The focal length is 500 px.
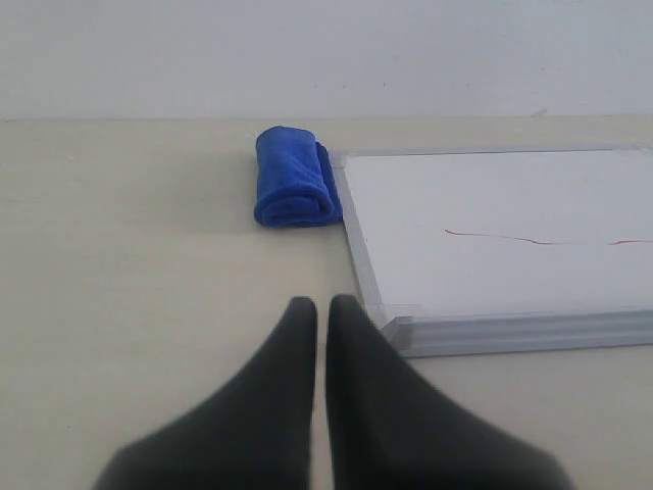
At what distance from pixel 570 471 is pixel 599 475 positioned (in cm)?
1.5

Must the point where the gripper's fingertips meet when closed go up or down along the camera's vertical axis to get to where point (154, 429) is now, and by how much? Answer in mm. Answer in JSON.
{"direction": "down", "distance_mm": 88}

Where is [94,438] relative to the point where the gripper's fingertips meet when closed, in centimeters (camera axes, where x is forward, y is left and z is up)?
(16.9, 13.3, -9.1)

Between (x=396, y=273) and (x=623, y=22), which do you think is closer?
(x=396, y=273)

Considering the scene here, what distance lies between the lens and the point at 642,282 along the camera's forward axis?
0.409 meters

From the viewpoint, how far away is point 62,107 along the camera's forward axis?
0.645 meters

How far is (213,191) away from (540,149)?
1.276 feet

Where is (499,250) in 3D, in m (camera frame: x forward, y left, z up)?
(0.442, -0.153, -0.025)

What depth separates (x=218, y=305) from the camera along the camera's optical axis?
0.380 meters

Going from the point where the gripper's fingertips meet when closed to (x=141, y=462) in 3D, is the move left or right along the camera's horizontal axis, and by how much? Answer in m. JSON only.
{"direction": "left", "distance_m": 0.021}

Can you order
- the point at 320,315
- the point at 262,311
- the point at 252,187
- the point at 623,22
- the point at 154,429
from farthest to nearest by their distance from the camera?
1. the point at 623,22
2. the point at 252,187
3. the point at 262,311
4. the point at 154,429
5. the point at 320,315

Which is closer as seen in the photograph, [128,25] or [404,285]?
[404,285]

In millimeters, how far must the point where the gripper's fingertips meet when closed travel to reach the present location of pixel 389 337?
232

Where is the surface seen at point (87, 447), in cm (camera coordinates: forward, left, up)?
(28.4, 13.3, -12.6)

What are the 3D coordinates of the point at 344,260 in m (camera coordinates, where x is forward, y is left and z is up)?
(0.427, -0.017, -0.033)

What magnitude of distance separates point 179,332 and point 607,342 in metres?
0.303

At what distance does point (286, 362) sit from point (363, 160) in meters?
0.509

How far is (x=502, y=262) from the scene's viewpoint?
428mm

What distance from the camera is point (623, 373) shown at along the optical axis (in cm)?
33.5

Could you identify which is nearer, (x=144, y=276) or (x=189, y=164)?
(x=144, y=276)

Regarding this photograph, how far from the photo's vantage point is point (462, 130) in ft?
2.160

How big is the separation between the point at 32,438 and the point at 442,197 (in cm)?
39.5

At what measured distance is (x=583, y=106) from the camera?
699mm

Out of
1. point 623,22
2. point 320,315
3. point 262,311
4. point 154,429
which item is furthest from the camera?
point 623,22

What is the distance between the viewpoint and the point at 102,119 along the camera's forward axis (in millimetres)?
661

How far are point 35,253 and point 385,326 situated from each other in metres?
0.301

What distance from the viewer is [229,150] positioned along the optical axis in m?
0.595
